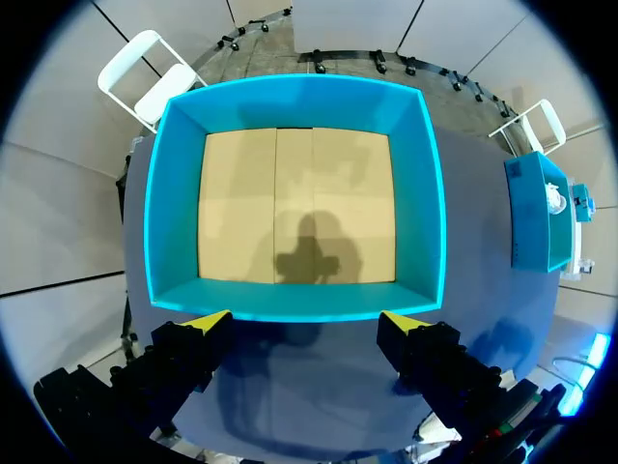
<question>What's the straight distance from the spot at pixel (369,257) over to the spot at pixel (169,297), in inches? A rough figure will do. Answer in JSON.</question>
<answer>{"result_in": 12}</answer>
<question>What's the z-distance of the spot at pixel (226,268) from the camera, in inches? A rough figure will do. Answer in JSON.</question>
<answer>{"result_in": 13}</answer>
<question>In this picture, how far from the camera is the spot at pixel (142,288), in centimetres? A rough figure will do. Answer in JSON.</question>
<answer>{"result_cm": 34}</answer>
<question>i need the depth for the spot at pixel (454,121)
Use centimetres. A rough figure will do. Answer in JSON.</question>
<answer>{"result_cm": 113}</answer>
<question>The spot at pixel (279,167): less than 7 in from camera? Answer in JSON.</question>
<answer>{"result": false}</answer>
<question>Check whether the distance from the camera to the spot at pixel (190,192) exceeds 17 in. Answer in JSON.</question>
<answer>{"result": false}</answer>
